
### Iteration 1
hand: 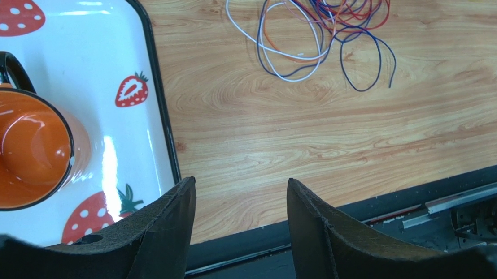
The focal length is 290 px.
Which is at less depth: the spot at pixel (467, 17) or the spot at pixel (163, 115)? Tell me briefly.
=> It's the spot at pixel (163, 115).
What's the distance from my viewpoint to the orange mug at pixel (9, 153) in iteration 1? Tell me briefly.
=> 26.8 centimetres.
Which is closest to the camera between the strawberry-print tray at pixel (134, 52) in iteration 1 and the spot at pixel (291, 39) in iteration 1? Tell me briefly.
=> The strawberry-print tray at pixel (134, 52) in iteration 1 is nearer.

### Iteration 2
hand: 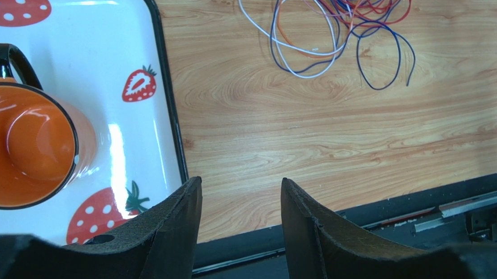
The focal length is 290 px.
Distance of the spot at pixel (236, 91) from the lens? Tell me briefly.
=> Roughly 34.1 centimetres.
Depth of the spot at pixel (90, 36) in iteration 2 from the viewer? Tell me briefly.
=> The camera is 28.8 centimetres from the spot at pixel (90, 36) in iteration 2.
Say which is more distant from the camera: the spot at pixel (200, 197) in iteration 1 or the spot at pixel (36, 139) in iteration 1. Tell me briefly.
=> The spot at pixel (200, 197) in iteration 1 sits farther back.
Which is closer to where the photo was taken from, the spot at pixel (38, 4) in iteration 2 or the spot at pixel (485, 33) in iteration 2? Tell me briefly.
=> The spot at pixel (38, 4) in iteration 2 is nearer the lens.
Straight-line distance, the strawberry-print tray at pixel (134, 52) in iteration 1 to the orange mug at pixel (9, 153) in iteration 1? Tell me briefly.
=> Looks like 15.6 centimetres.
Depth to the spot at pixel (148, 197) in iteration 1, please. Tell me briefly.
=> Approximately 31.6 centimetres.
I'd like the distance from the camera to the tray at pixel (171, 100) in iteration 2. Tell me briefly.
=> 30.4 centimetres.
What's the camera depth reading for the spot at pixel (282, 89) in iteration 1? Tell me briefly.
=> That's 37.8 centimetres.
